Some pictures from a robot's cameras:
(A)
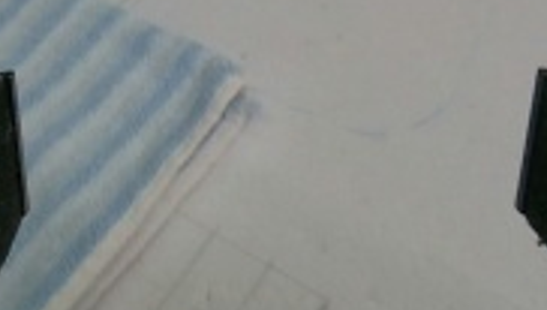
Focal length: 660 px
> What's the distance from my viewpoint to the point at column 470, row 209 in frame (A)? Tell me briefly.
Close to 221 mm.
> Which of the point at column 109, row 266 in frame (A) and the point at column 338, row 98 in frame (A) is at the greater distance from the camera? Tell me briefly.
The point at column 338, row 98 in frame (A), by depth.
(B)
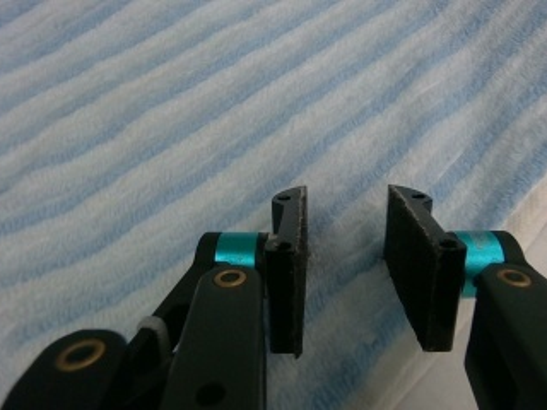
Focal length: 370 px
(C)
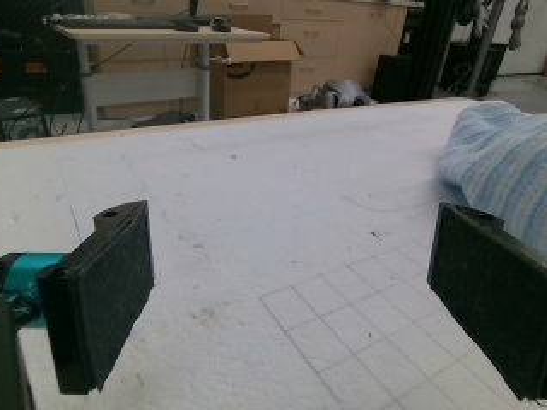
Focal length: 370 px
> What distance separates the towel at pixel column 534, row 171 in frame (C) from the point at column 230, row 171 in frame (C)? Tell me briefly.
Looks like 214 mm.
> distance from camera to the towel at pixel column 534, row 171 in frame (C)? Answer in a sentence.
That's 230 mm.
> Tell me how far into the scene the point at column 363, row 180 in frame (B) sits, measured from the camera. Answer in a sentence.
I'd estimate 123 mm.
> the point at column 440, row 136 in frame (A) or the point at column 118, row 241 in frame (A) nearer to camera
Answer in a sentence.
The point at column 118, row 241 in frame (A) is nearer.
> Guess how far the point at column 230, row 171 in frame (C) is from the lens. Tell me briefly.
Close to 318 mm.
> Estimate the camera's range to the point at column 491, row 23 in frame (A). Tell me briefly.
Close to 277 mm.
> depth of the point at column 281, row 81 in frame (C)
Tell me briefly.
About 2564 mm from the camera.
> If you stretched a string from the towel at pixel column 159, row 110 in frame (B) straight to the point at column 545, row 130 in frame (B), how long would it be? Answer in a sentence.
They're about 146 mm apart.
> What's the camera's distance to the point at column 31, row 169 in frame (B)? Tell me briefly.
139 mm or so.
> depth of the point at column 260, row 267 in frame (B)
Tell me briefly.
Around 78 mm.
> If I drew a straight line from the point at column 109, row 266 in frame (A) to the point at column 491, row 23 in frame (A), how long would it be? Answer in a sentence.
That's roughly 183 mm.
